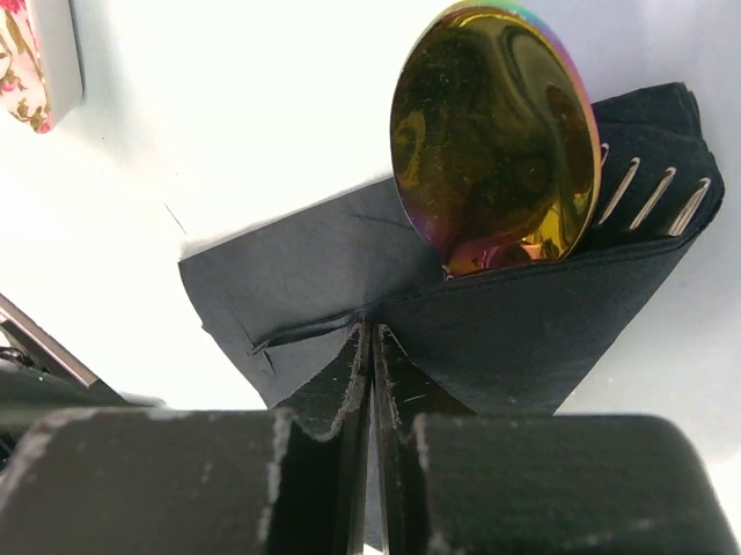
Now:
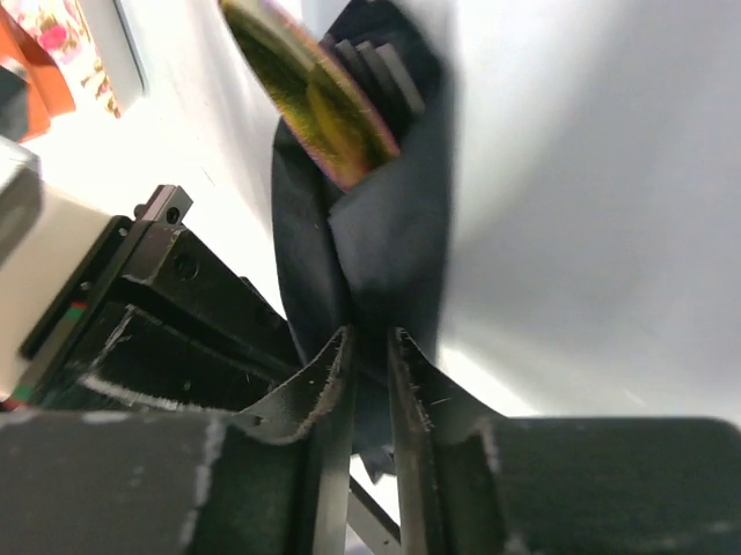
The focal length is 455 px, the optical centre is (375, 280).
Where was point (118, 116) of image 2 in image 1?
[43, 130]
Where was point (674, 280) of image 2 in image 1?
out of view
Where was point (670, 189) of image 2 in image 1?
out of view
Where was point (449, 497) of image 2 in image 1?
on the gripper
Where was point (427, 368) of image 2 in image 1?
on the gripper
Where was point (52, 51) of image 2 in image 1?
out of view
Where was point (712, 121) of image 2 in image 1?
out of view
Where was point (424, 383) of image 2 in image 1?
on the gripper
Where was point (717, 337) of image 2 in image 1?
out of view
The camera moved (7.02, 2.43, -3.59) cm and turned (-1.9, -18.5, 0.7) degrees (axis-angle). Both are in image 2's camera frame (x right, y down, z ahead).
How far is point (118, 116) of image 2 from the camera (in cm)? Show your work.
In image 1: (43, 130)
Lens distortion: small
Corrected for the turn = (43, 130) rotated by (1.9, 18.5, -0.7) degrees = (227, 140)
Shift in x = 227 − 118 = 109 px
Pixels from centre = 227 − 375 = -148 px
Depth = (focal length × move right − pixels from centre × move ahead) / shift = (455 × 7.02 − (-148) × (-3.59)) / 109 = (3194.1 − 531.32) / 109 = 2662.78 / 109 = 24.4 cm
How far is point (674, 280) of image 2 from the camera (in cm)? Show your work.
In image 1: out of view, so can't triangulate
Depth by eye ≈ 7.9 cm
